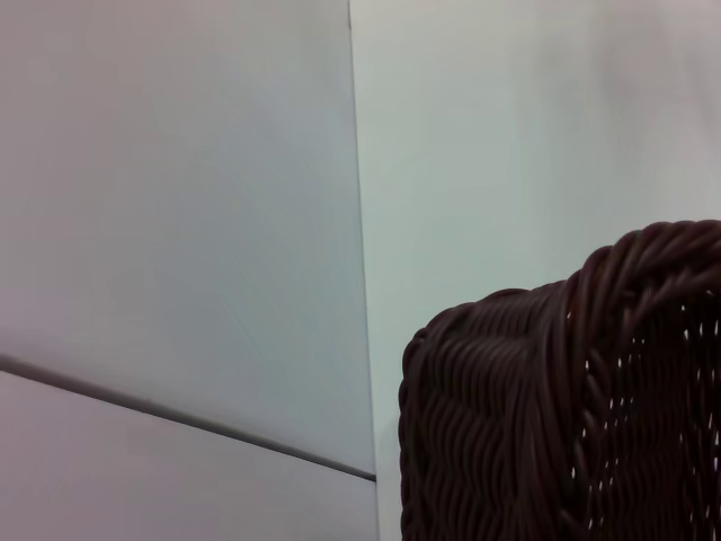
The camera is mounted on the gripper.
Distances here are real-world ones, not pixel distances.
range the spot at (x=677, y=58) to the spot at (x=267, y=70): 30 cm.
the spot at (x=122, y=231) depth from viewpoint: 30 cm.
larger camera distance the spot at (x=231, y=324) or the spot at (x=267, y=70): The spot at (x=267, y=70).
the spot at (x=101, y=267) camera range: 28 cm.
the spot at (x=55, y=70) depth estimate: 29 cm.
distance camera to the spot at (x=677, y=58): 50 cm.
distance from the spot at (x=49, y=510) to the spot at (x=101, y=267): 10 cm.
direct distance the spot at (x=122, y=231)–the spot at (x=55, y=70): 7 cm.
